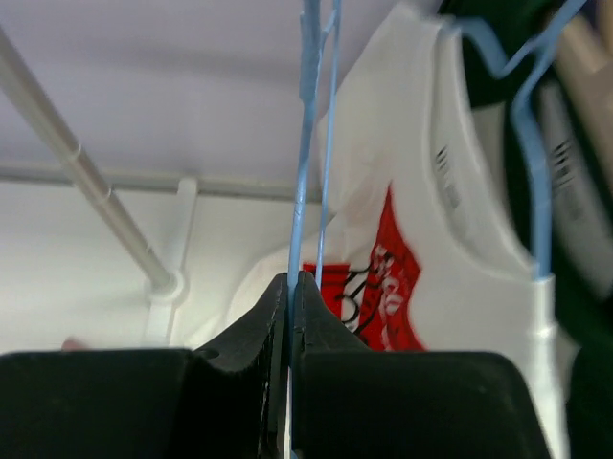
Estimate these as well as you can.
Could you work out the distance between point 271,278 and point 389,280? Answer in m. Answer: 0.170 meters
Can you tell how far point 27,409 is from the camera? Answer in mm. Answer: 31 millimeters
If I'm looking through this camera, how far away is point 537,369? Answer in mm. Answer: 164 millimeters
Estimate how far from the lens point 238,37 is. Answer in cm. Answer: 42.1 centimeters
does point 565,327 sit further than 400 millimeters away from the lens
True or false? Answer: False
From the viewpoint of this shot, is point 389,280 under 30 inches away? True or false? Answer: True
